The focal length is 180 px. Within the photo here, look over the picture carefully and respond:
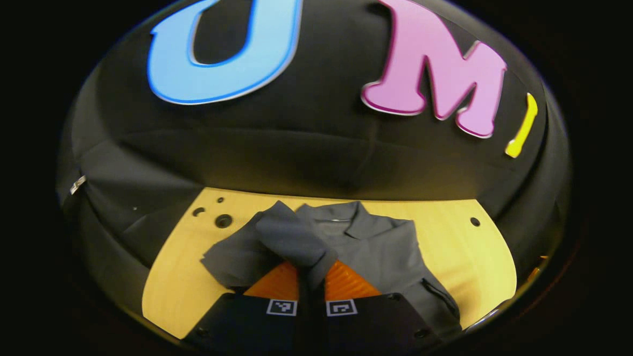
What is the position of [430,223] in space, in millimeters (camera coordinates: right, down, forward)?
(346, 155, 423)

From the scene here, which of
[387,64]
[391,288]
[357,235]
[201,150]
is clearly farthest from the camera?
[357,235]

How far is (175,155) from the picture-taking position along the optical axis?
32.5cm

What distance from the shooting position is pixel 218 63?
174 mm

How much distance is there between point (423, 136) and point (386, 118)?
10.0 centimetres

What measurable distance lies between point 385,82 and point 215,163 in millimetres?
401

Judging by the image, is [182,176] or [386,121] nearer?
[386,121]

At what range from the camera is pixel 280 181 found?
42.1 cm

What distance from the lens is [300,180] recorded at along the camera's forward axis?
0.416 meters

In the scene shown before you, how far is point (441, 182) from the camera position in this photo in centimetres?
40.2

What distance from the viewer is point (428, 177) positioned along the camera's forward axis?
392 mm

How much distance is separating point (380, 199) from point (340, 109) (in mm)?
339

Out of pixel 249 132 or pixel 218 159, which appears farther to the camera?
pixel 218 159

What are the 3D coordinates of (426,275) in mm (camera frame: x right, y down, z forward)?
(234, 234, 252)

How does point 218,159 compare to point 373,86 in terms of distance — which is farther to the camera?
point 218,159

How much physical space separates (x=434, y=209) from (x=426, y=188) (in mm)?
120

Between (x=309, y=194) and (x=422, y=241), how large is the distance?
35.2cm

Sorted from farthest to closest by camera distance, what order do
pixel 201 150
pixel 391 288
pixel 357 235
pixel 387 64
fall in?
pixel 357 235
pixel 201 150
pixel 391 288
pixel 387 64

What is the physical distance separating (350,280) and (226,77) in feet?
1.043

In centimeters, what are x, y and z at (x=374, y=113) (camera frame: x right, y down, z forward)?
(9.7, -12.2, 25.9)

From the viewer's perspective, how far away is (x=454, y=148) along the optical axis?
0.307m

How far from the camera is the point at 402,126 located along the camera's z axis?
0.276m

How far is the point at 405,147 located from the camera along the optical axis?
1.035 feet
